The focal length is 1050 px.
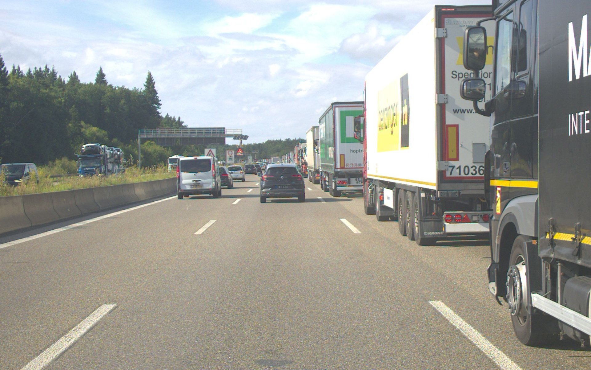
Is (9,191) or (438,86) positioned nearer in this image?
(438,86)

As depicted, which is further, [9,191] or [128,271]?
[9,191]

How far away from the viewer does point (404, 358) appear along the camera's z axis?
8337mm

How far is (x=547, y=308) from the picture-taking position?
797 centimetres

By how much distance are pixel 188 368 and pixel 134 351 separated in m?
0.87

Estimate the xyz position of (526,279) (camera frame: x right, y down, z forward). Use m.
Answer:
(1.91, 0.80, 8.63)

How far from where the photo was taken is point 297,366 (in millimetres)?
8008

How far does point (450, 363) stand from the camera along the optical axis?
816cm

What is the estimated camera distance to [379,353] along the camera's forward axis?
8.51 meters

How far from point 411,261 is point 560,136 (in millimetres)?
9207

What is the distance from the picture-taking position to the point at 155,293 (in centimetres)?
1248

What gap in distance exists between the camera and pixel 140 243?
20.4 meters

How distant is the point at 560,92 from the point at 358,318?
3.76 metres

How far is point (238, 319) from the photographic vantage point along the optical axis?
10461 millimetres

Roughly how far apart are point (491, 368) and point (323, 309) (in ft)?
10.8

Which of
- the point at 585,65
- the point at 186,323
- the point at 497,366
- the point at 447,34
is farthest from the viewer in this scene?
the point at 447,34

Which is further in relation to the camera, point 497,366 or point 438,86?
point 438,86

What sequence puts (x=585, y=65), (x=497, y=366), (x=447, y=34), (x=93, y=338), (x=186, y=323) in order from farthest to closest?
1. (x=447, y=34)
2. (x=186, y=323)
3. (x=93, y=338)
4. (x=497, y=366)
5. (x=585, y=65)

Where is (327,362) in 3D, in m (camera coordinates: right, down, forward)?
(0.26, 1.40, 8.21)

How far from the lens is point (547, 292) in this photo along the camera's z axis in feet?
26.5

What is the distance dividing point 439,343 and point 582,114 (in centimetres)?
286

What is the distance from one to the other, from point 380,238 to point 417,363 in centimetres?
1320

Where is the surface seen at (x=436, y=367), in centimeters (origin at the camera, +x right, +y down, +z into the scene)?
(109, 140, 801)
